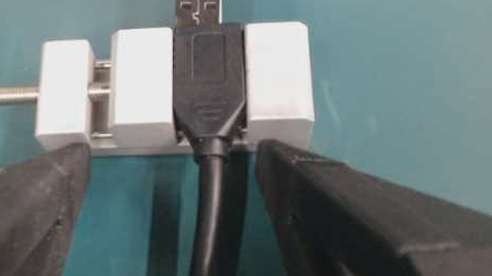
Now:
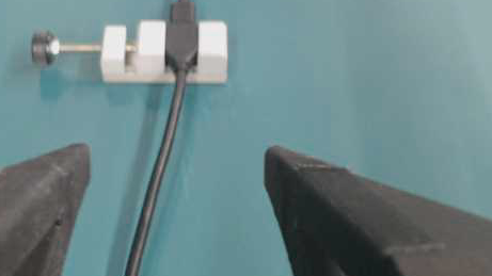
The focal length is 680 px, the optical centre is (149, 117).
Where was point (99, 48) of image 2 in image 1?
[34, 94]
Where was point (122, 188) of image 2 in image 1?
out of view
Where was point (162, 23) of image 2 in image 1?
[165, 37]
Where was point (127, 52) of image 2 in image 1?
[94, 104]
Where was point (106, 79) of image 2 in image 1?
hidden
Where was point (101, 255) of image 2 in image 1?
out of view
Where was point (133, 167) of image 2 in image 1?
out of view
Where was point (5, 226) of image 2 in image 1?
on the gripper
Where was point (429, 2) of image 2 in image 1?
out of view
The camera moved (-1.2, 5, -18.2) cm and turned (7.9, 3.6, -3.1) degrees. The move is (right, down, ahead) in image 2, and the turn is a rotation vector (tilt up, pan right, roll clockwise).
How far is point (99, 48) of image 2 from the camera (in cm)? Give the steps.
In image 1: (34, 94)
Lens distortion: small
With the camera's turn undone = (34, 94) rotated by (-7.9, -3.6, 3.1) degrees = (-12, 181)
Shift in y = 181 - 48 = 133 px
Pixels from centre = 181 - 117 = 64 px
Depth = (focal length * move down - pixels from centre * move ahead) / shift = (680 * 5 - 64 * (-18.2)) / 133 = (3400 - (-1164.8)) / 133 = 4564.8 / 133 = 34.3 cm
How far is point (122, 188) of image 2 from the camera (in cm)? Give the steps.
In image 1: out of view, so can't triangulate
Estimated depth ≈ 30.5 cm
